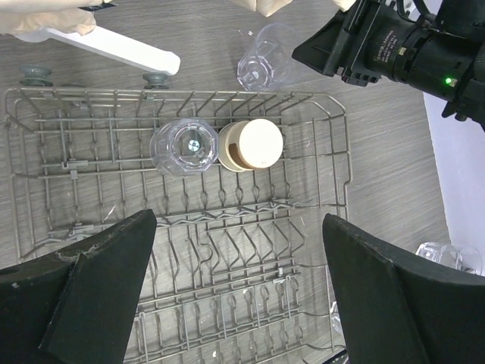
Projected onto the approach axis, the distance from the fingertips to the tan-brown opaque cup comes to 20.1 centimetres.
The fingertips would draw level with the dish rack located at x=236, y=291 after a forward move of 8.5 centimetres.
To line up with the tan-brown opaque cup, the gripper must shift right.
The side-to-side move that centers the gripper on the dish rack is 0.8 centimetres to the left.
